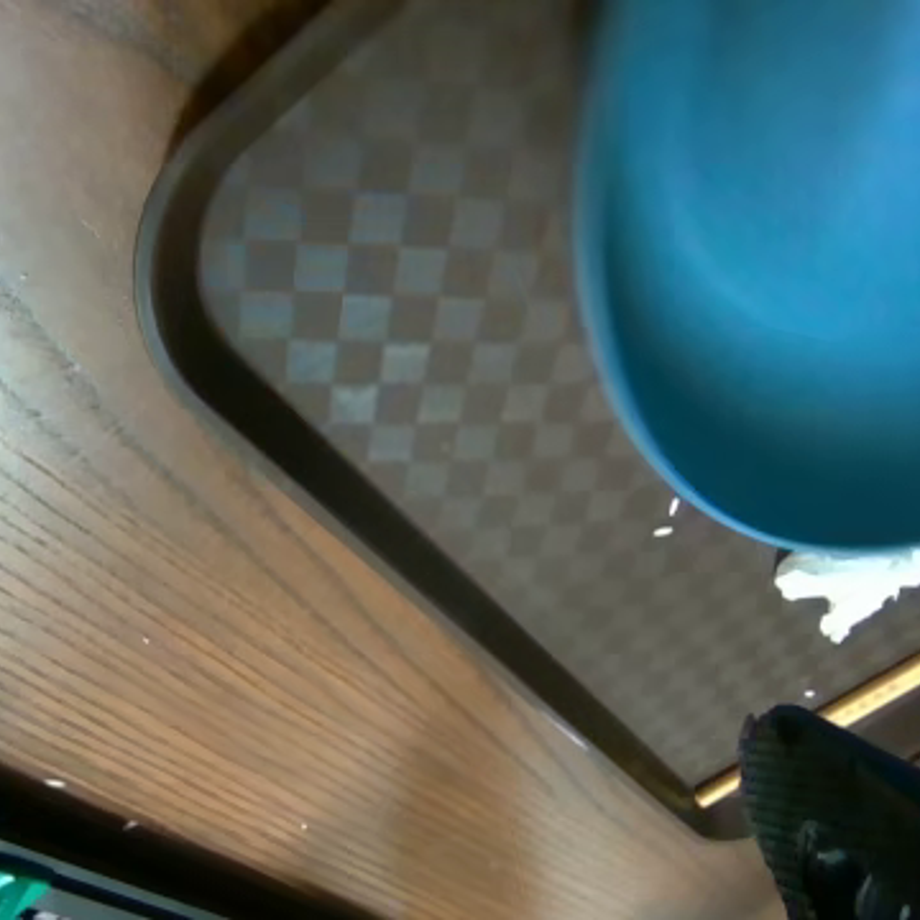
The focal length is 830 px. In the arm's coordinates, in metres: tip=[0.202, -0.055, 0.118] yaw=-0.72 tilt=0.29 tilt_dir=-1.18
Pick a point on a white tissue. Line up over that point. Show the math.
White tissue: pixel (854, 583)
Going straight down, the gripper lands at: (212, 315)
Offset right in the image ≈ 0.230 m
Offset up in the image ≈ -0.127 m
Image right, in the arm's axes = (cos(yaw), sin(yaw)) = (cos(-0.72), sin(-0.72)) = (0.752, -0.659)
Image up, in the arm's axes = (-sin(yaw), cos(yaw)) = (0.659, 0.752)
Move = offset right * image right + offset up * image up = 0.230 * (0.752, -0.659) + (-0.127) * (0.659, 0.752) = (0.089, -0.247) m
New position = tip + move = (0.202, -0.055) + (0.089, -0.247) = (0.291, -0.302) m
Distance to move = sqrt(0.089^2 + (-0.247)^2) = 0.263 m
Lined up already (within 0.02 m)? 0.263 >= 0.02, so no
